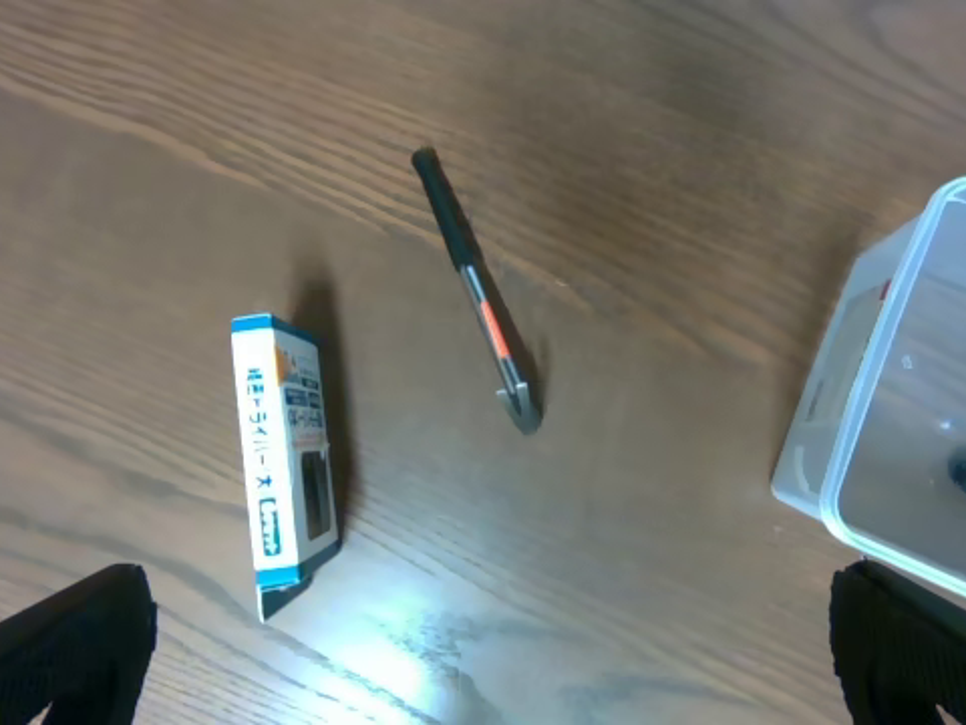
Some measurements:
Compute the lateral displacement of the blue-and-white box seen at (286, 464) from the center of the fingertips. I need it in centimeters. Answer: Left by 10.8 cm
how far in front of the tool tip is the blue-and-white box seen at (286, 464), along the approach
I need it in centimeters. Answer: 19.3 cm
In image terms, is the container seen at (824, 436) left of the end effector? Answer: No
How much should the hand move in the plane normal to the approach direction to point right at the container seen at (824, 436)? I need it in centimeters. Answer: Right by 15.5 cm; down by 10.0 cm
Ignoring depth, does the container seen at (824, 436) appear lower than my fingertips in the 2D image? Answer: No
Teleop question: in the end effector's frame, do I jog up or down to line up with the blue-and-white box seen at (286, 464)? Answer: Down
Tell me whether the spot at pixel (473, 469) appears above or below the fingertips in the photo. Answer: Above
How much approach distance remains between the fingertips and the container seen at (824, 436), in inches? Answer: 7.9 in
